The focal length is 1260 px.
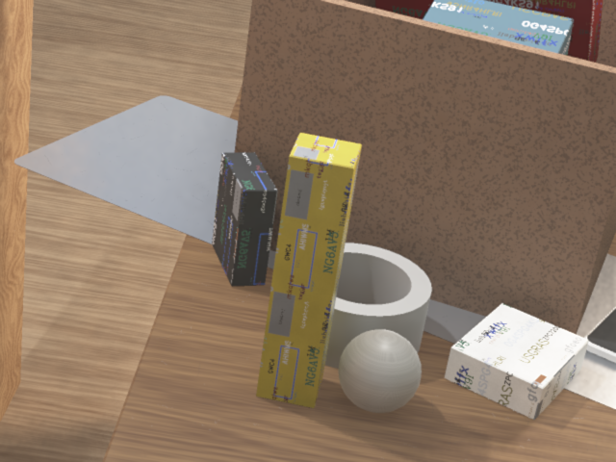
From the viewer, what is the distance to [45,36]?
3.29 m

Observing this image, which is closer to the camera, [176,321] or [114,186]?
[176,321]

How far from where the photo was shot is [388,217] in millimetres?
998

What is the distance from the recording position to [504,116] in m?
0.93

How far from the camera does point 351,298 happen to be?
3.229ft

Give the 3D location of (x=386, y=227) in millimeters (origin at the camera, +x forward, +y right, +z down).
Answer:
(1002, 62, -3)

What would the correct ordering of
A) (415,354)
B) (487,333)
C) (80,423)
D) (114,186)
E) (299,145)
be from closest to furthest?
(299,145) → (415,354) → (487,333) → (114,186) → (80,423)

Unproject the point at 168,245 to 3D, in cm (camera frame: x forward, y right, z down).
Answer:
(239.1, -26.4, 2.8)

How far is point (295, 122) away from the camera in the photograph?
0.99 m

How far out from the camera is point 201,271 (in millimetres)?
1005

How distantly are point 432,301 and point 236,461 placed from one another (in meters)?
0.27

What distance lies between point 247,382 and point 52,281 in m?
1.40

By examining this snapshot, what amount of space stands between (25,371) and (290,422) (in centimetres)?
121.4

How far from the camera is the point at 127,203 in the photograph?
3.578 ft

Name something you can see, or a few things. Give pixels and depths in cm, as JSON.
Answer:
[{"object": "box", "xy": [516, 360], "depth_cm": 89.7}]

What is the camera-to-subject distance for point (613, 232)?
3.683ft

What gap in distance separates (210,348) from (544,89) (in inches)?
12.03

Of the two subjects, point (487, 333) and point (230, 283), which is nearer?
point (487, 333)
